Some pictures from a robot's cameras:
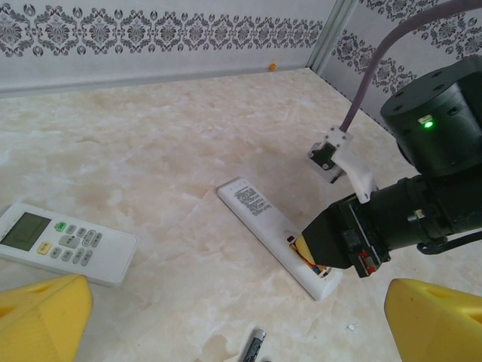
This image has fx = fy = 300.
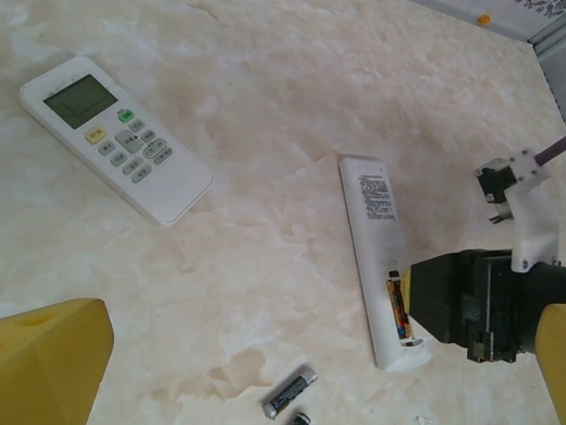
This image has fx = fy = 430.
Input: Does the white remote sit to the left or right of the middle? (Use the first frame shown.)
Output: left
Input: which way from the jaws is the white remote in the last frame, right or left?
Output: right
